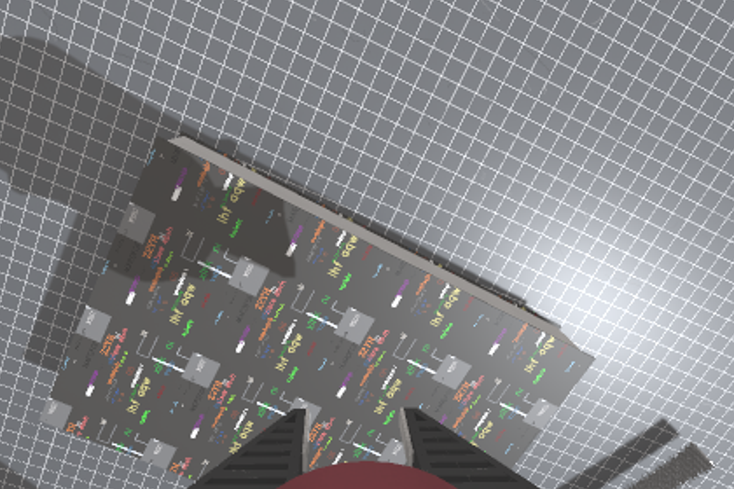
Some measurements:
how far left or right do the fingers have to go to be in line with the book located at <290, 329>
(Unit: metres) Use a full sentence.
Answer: With respect to the gripper tips, the lateral displacement of the book located at <290, 329> is 0.026 metres to the left.
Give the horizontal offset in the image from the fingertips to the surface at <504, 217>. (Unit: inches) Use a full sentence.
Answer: Measured sideways from the fingers, the position of the surface at <504, 217> is 3.0 inches to the right.
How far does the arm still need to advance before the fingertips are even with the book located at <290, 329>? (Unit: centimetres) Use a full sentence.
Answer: The forward distance from the fingertips along the tool axis to the book located at <290, 329> is 6.0 centimetres.
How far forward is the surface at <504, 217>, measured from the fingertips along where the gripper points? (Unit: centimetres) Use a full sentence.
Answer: Measured along the approach axis, the fingertips are short of the surface at <504, 217> by 9.6 centimetres.
